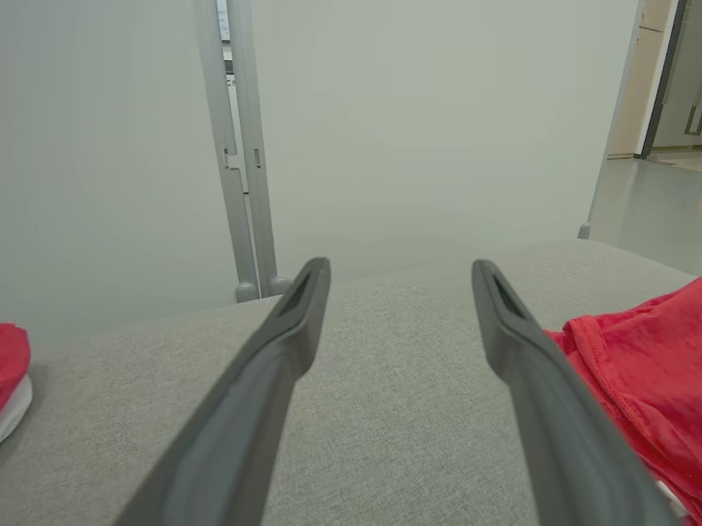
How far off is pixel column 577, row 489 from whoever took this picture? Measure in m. 0.053 meters from the camera.
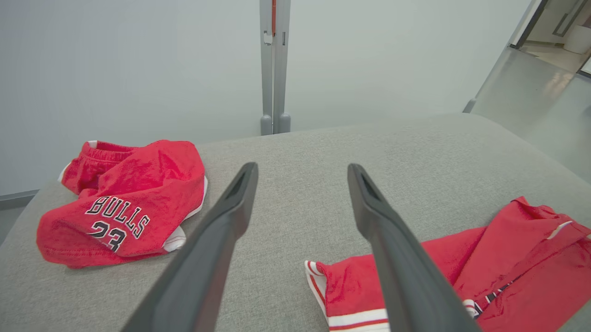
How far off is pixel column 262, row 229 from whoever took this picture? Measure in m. 0.310 meters from the camera.
